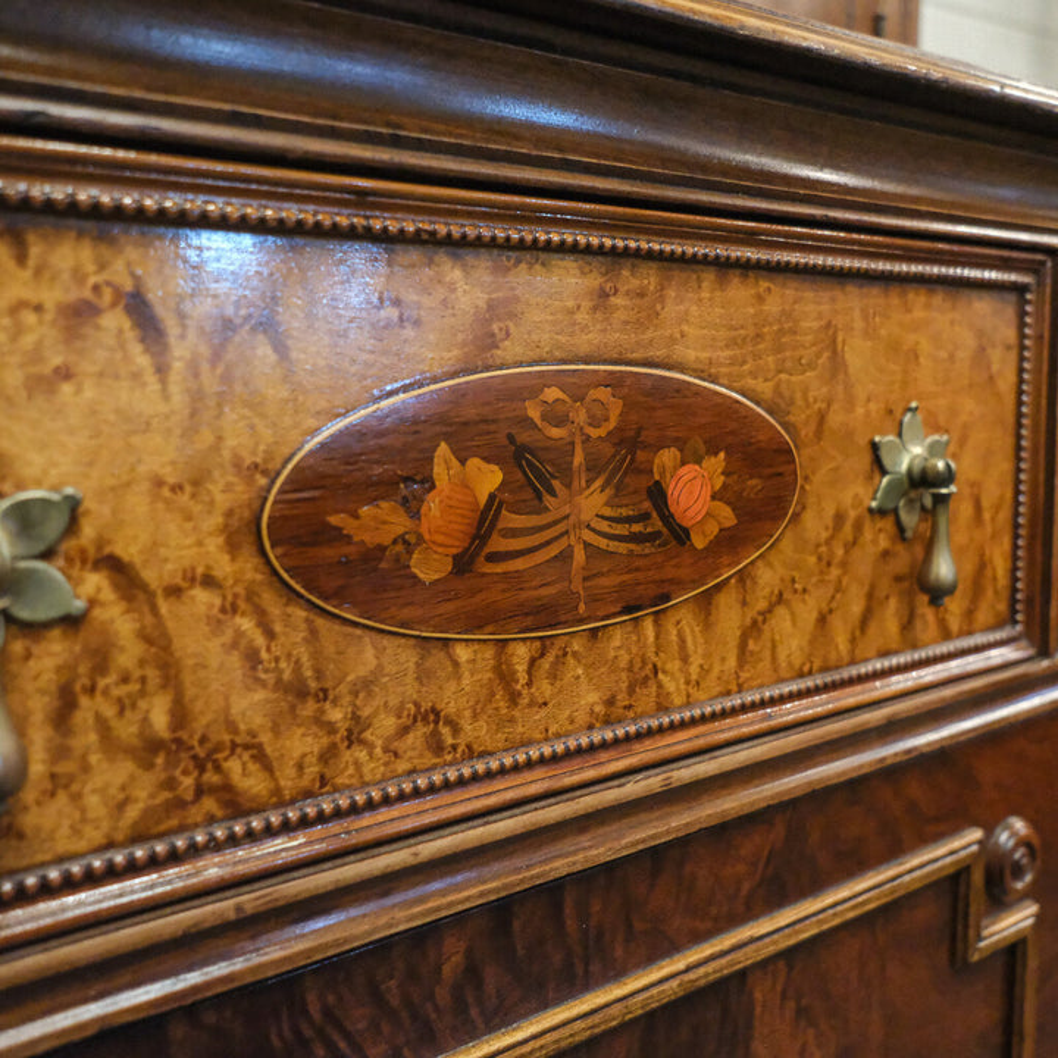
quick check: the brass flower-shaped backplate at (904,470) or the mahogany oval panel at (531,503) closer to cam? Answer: Pretty sure it's the mahogany oval panel.
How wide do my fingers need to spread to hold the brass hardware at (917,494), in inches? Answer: 1.2 in, roughly.
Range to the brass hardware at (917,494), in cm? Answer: Looks like 45.4 cm.
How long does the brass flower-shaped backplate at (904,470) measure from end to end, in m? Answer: 0.048 m or so.
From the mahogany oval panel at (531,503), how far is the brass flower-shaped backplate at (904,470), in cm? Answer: Best guess: 15.6 cm.
